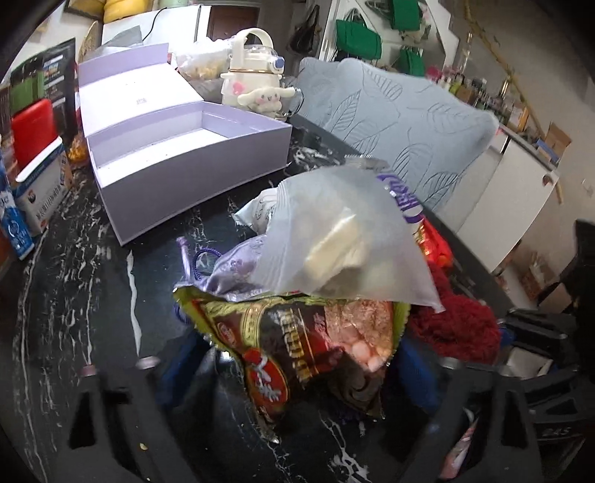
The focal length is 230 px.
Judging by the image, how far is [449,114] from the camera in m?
0.325

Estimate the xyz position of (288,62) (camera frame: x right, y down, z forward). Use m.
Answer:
(-0.101, -2.270, 2.047)

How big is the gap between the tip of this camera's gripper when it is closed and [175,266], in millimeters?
97

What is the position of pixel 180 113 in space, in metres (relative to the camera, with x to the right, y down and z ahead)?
(-0.200, -0.239, 0.306)

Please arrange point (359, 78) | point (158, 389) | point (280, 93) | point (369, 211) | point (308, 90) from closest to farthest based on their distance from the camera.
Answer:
point (158, 389)
point (369, 211)
point (280, 93)
point (359, 78)
point (308, 90)

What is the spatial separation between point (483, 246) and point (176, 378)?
168.3 centimetres

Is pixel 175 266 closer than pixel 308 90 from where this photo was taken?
Yes

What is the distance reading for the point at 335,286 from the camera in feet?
0.276

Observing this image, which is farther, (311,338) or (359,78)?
(359,78)

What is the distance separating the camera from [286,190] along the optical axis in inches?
4.05

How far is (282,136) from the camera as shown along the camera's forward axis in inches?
9.65

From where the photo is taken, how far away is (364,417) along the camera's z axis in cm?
10.3

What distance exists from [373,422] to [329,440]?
29 mm

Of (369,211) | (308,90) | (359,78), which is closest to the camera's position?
(369,211)

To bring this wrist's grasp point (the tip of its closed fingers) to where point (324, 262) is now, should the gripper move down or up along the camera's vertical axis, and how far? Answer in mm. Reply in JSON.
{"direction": "up", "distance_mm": 31}

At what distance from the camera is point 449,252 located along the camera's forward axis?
5.39 inches

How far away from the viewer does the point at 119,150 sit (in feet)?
0.827

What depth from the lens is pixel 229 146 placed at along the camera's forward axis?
0.642 feet

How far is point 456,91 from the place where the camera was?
3.207ft

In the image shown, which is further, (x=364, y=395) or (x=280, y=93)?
(x=280, y=93)

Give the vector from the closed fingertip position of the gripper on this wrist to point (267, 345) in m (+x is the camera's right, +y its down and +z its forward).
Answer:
(-0.009, -0.003, -0.058)

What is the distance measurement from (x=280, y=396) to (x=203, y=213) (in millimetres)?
175

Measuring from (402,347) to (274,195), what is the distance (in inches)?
4.93

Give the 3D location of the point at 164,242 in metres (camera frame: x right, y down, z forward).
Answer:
(-0.110, -0.008, 0.169)

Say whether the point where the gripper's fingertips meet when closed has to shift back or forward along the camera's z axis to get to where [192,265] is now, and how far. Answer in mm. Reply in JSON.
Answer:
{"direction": "forward", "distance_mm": 27}

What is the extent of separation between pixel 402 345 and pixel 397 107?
1.726 ft

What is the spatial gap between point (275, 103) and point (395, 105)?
1.002ft
